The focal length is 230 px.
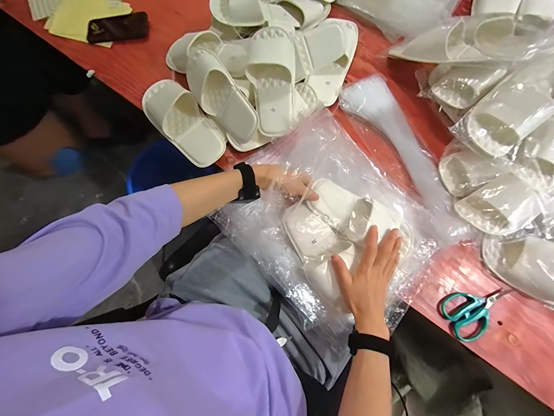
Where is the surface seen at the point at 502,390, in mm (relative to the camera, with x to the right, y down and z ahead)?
(541, 439, 561)

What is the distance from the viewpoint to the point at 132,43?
0.648 metres

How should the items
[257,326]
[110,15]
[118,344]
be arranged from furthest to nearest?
1. [110,15]
2. [257,326]
3. [118,344]

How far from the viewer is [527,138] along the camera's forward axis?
0.461 meters

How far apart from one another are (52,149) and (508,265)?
5.182 ft

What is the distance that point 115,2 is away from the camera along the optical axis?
2.158ft

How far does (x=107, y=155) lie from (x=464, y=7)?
1494 millimetres

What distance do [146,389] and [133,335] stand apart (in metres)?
0.067

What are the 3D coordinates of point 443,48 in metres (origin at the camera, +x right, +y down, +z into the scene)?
(0.365, -0.349, 0.511)

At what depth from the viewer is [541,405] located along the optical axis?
1.752 ft

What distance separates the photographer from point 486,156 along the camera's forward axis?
47.5 cm

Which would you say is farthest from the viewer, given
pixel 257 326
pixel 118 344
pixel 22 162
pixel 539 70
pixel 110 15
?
pixel 22 162

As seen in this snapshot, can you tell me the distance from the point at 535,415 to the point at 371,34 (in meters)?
1.019

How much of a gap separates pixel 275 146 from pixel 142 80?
479 millimetres

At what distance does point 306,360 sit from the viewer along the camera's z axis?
42.9 cm

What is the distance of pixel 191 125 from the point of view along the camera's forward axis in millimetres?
544

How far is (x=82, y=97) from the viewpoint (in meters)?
0.837

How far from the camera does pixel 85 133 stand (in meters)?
0.998

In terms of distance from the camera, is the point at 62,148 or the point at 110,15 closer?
the point at 110,15

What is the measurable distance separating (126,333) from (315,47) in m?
0.651

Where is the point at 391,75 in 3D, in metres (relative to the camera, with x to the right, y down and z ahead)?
(0.304, -0.354, 0.623)

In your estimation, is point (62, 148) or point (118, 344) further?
point (62, 148)
